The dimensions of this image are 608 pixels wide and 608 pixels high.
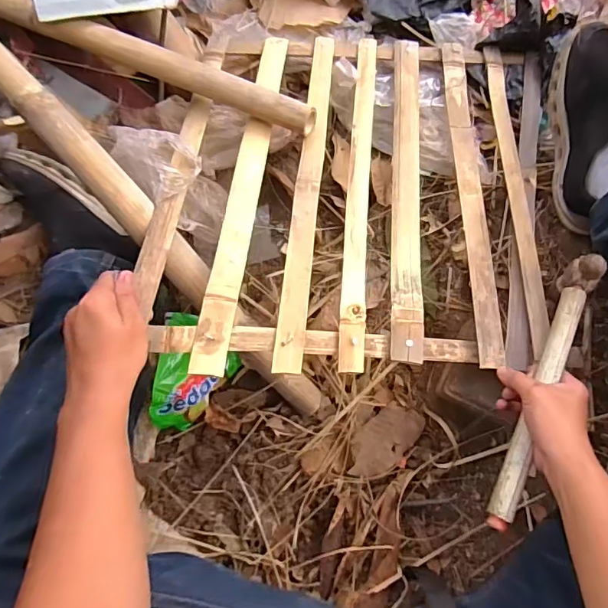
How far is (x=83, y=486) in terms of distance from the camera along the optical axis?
41.5cm

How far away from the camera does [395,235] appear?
1.904 ft

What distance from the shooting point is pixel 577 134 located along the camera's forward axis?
1.864ft

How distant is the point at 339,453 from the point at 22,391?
0.368 metres

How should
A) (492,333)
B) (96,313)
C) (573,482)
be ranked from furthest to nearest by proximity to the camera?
(492,333), (96,313), (573,482)

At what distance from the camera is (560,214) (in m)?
0.618

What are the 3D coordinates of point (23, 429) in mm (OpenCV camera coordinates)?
(-293, 132, 583)

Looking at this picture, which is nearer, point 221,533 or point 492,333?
point 492,333

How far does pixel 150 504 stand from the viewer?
64.8 cm

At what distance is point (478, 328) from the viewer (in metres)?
0.525

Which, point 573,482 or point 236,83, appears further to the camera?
point 236,83

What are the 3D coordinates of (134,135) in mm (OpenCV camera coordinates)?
(-202, -210, 620)

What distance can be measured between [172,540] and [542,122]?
2.488 ft

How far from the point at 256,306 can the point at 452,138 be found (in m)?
0.359

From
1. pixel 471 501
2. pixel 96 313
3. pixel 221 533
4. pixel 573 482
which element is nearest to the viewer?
pixel 573 482

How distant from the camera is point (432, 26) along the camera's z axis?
725 mm

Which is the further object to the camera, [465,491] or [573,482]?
[465,491]

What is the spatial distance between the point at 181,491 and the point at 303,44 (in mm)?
669

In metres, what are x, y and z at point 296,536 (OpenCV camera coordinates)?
(-0.002, 0.280, 0.614)

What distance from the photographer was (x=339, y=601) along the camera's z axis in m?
0.589

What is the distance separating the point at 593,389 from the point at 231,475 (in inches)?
18.82

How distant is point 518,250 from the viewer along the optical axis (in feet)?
1.821

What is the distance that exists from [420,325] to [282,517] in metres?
0.305
